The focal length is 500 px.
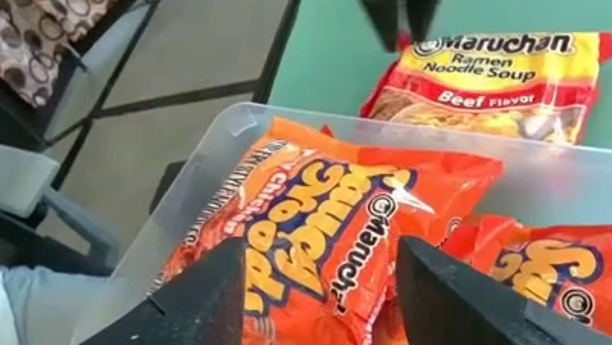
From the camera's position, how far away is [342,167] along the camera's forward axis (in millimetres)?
210

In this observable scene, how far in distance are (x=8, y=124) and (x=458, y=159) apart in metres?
2.83

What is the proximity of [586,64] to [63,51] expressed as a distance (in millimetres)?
3183

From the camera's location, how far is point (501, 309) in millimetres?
74

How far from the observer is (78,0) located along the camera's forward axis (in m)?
2.98

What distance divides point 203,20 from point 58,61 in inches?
38.56

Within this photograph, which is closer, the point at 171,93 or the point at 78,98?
the point at 171,93

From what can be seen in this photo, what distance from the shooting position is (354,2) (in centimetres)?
46.9

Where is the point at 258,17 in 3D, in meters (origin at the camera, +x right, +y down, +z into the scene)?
(-0.223, -0.721, 2.342)

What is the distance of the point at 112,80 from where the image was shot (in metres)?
2.69

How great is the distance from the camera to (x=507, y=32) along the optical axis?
366 millimetres

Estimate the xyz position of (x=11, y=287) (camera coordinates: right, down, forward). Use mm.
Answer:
(-431, 169, 708)

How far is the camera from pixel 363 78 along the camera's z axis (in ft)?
1.32

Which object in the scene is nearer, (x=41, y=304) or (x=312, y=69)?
(x=312, y=69)

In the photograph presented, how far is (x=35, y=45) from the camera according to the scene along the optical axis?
9.112 ft

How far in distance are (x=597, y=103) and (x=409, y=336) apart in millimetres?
263

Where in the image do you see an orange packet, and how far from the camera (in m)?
(319,274), 0.173 m

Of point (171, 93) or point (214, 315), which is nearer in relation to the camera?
point (214, 315)
